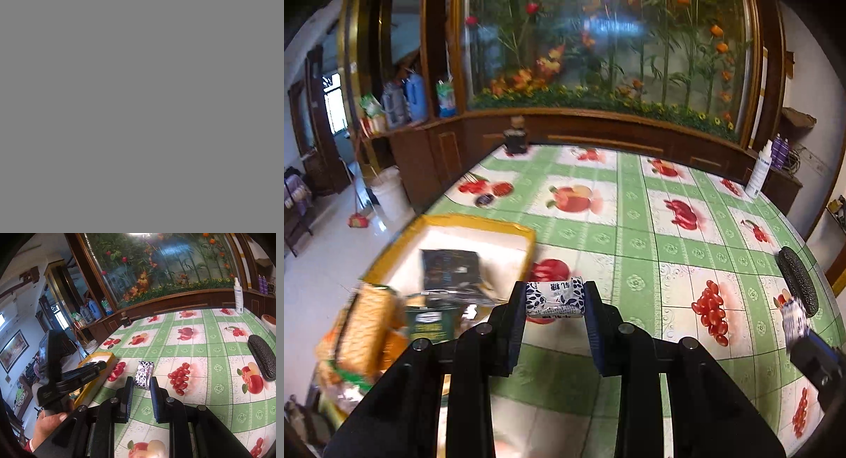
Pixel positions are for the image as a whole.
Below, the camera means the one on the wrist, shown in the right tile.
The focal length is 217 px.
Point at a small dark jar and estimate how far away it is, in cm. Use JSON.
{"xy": [516, 137], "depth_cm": 49.1}
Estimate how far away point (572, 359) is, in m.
0.176
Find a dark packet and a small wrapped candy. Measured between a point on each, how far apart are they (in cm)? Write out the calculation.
Dark packet: pixel (450, 268), depth ≈ 18.6 cm
Small wrapped candy: pixel (556, 297), depth ≈ 11.4 cm
Offset across the image ≈ 9.8 cm
Depth offset = 18.6 - 11.4 = 7.2 cm
Total distance = √(offset across the image² + depth offset²) = √(9.8² + 7.2²) = 12.2 cm
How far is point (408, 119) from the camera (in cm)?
114.3
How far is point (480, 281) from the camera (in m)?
0.185
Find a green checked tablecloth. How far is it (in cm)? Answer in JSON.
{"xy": [635, 229], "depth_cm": 30.9}
